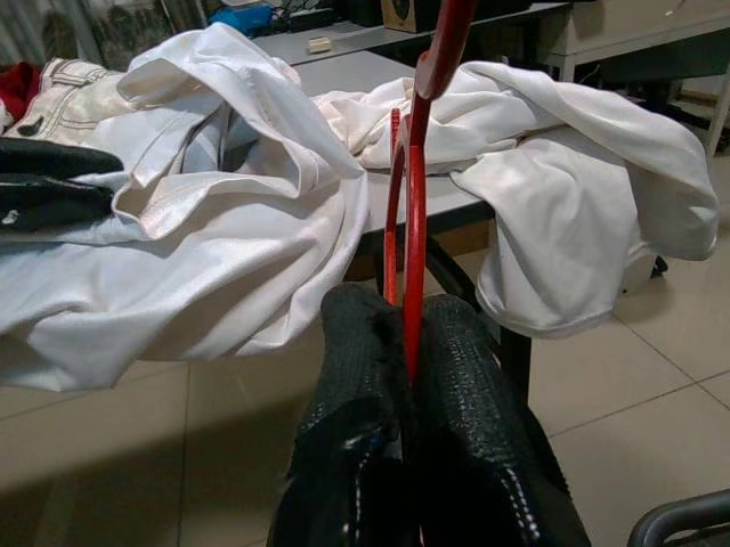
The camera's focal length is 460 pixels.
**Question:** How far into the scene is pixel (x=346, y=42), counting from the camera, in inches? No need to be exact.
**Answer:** 39 inches

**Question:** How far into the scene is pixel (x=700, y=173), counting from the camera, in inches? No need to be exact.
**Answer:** 12 inches

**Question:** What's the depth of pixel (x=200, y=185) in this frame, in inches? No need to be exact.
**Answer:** 10 inches

